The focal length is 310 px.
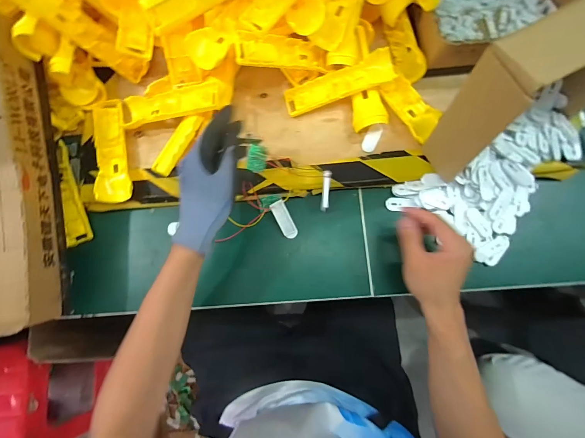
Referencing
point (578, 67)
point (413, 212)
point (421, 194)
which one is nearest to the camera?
point (578, 67)

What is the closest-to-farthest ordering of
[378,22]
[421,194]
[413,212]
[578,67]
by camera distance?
[578,67], [413,212], [421,194], [378,22]

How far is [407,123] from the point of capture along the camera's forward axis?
45.7cm

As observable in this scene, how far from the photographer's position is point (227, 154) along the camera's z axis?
35.0 centimetres

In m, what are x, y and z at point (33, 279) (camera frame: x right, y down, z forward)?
(-0.314, 0.074, 0.362)

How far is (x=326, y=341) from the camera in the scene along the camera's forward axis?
1.818 feet

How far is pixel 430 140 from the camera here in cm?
42.7

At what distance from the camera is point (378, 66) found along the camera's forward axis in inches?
17.72

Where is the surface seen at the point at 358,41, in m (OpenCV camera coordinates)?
(0.098, -0.264, 0.459)

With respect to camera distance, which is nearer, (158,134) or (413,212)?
(413,212)

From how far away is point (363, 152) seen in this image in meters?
0.464

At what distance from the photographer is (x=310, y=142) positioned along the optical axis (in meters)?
0.475

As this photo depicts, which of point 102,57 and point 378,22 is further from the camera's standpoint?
point 378,22

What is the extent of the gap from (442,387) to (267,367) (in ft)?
0.971

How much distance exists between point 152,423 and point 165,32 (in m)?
0.482

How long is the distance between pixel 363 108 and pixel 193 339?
49.5 cm

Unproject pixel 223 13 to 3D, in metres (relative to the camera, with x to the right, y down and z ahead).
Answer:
(-0.097, -0.287, 0.425)

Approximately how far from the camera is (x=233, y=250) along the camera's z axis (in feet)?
1.496

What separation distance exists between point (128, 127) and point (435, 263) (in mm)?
468

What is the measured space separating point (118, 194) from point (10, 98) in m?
0.168

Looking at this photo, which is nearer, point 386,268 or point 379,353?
point 386,268

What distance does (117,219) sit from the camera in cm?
46.6

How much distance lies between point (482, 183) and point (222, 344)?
51.1 cm
